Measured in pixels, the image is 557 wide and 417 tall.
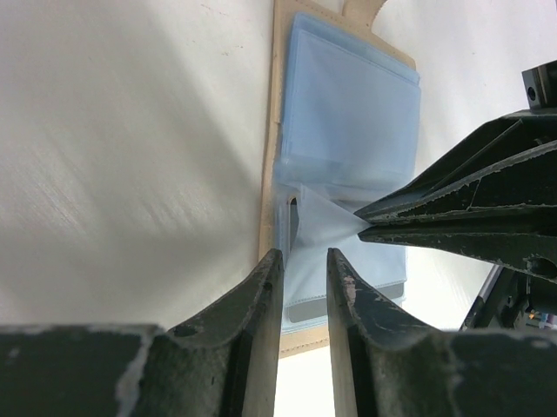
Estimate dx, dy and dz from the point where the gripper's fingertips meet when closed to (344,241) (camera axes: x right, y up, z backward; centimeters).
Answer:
(2.1, 0.3, -2.6)

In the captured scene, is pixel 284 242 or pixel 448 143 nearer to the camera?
pixel 284 242

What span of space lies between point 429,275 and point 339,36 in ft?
0.53

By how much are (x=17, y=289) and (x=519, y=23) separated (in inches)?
15.69

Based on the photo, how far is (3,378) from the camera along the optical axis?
0.106 ft

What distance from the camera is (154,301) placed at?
133 mm

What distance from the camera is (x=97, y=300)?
4.81 inches

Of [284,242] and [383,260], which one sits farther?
[383,260]

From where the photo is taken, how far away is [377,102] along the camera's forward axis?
195 millimetres

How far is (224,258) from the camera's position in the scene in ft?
0.49

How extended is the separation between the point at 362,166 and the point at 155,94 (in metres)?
0.10

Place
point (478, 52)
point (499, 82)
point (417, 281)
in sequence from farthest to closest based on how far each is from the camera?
point (499, 82) → point (478, 52) → point (417, 281)

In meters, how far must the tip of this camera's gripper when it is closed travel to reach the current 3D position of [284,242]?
0.01

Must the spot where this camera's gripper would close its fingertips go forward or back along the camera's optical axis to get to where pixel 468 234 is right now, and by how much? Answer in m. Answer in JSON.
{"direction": "back", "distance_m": 0.022}

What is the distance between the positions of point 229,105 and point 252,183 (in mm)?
32

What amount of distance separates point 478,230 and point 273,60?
0.341ft

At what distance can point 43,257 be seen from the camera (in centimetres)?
11.3

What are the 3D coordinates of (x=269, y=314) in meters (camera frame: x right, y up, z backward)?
(-0.002, -0.027, -0.097)

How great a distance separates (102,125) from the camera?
12.0 centimetres

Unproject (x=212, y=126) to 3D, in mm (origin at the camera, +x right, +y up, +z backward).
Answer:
(-24, 31, -142)

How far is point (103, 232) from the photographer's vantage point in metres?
0.12

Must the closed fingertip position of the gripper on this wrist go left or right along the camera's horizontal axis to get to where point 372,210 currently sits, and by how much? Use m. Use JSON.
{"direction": "right", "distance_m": 0.031}

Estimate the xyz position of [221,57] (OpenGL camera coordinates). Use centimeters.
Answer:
(-2.1, 5.6, -14.3)

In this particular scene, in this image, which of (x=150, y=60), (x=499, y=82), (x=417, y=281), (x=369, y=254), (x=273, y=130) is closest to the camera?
(x=150, y=60)

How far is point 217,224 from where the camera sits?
0.477ft

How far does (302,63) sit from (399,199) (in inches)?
2.86

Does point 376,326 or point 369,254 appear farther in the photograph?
point 369,254
